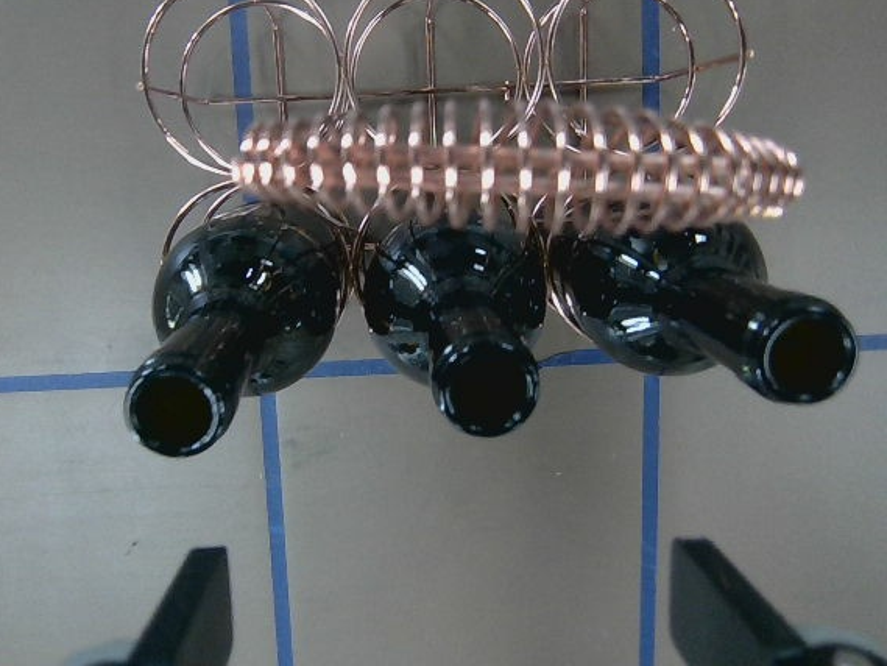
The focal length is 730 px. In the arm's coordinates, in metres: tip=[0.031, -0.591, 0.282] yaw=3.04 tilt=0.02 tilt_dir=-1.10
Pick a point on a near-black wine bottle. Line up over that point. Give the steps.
Near-black wine bottle: at (248, 292)
Where the gripper would land: (416, 340)
Gap right in the picture ≈ -0.061 m
Gap up in the picture ≈ 0.050 m
Picture right, in the arm's axes = (cos(yaw), sin(yaw)) = (cos(3.04), sin(3.04)) = (-0.995, 0.101)
Picture up, in the arm's axes = (-sin(yaw), cos(yaw)) = (-0.101, -0.995)
Move = gap right × picture right + gap up × picture up = -0.061 × (-0.995, 0.101) + 0.050 × (-0.101, -0.995) = (0.056, -0.056) m
Goal = tip + move = (0.031, -0.591) + (0.056, -0.056) = (0.087, -0.647) m
Distance to move = √(0.056² + (-0.056)²) = 0.079 m
Lined up already (within 0.02 m)? 0.079 ≥ 0.02, so no
